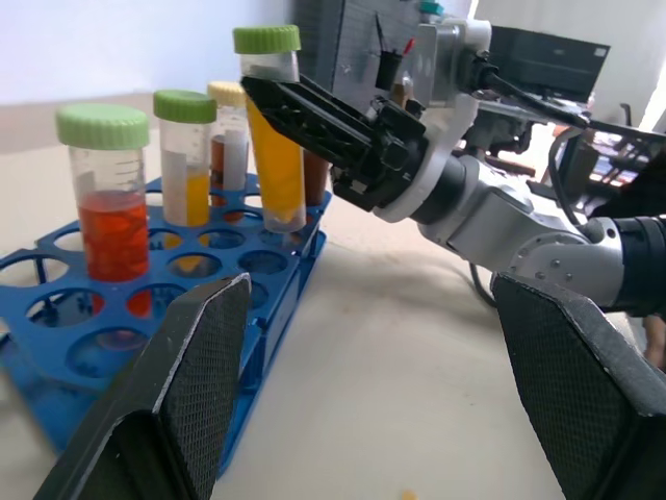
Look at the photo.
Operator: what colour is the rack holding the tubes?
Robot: blue
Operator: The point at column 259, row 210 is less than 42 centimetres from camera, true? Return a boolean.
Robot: True
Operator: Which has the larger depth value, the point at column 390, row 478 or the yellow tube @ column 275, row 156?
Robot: yellow tube @ column 275, row 156
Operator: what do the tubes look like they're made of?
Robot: clear plastic
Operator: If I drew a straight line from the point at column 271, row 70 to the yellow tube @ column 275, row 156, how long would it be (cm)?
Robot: 4.4
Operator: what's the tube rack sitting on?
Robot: a pale, light-coloured tabletop
